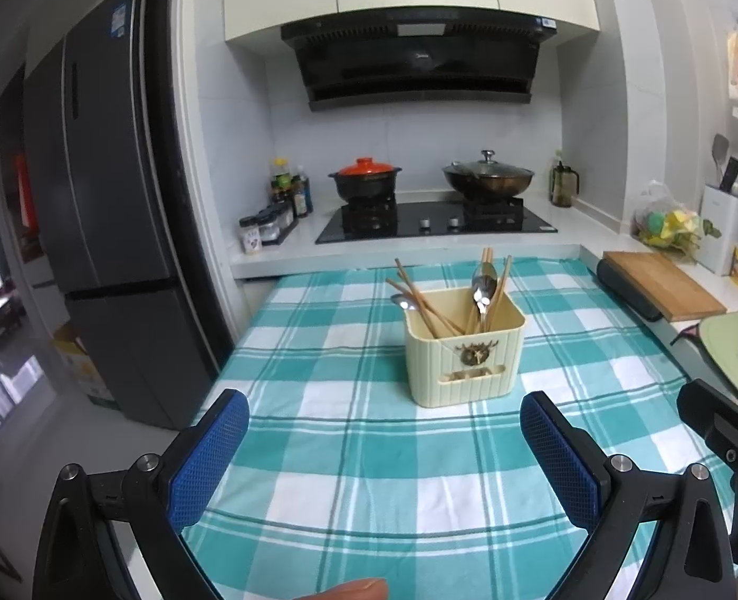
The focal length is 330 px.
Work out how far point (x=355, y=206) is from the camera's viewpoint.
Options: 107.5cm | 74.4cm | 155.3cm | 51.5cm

107.5cm

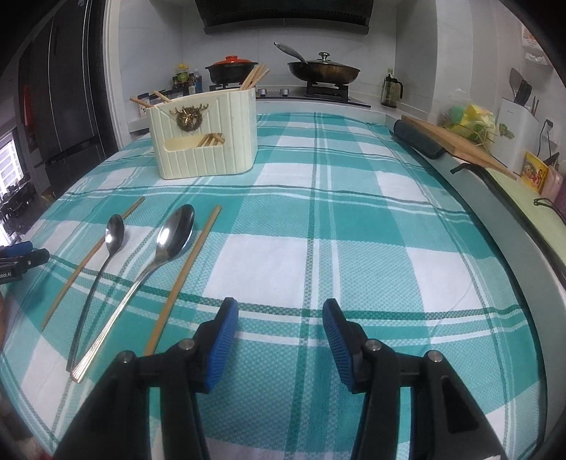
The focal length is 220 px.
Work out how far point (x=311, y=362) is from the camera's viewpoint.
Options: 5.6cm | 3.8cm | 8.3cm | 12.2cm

12.2cm

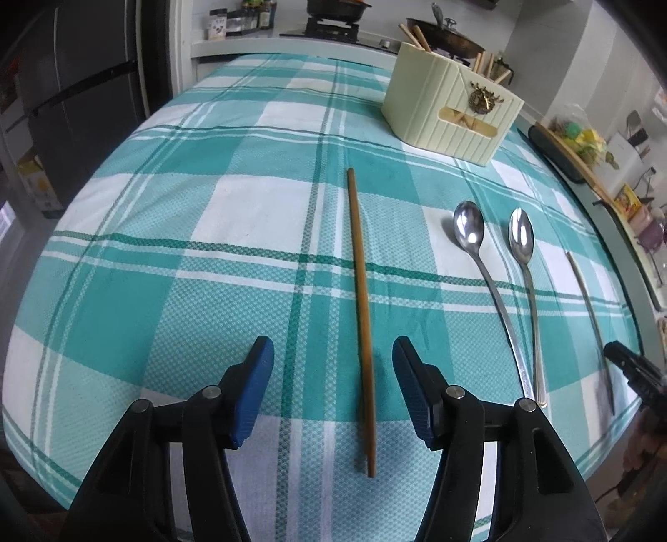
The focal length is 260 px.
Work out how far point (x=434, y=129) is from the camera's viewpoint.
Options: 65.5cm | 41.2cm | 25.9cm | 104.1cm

25.9cm

